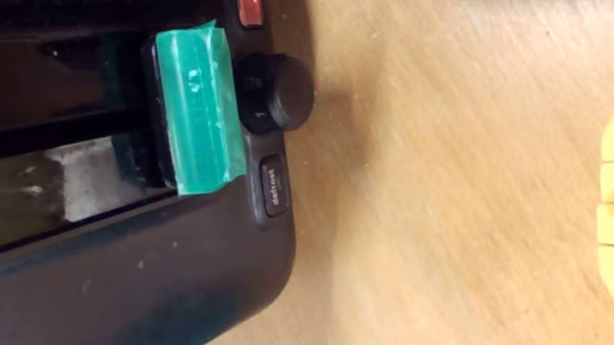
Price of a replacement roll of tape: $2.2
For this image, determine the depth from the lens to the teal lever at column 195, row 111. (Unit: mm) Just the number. 233
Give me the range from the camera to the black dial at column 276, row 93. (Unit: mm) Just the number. 263
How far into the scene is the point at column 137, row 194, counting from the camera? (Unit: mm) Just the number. 227
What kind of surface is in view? It is a light brown surface that looks like wood.
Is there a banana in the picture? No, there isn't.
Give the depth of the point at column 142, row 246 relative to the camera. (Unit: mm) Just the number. 229
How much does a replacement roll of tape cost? A replacement roll of tape costs $2.2.
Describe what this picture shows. A dark appliance with a round knob, a defrost button and a piece covered in teal tape sits on a wood-look surface, with part of something yellow at the right edge.
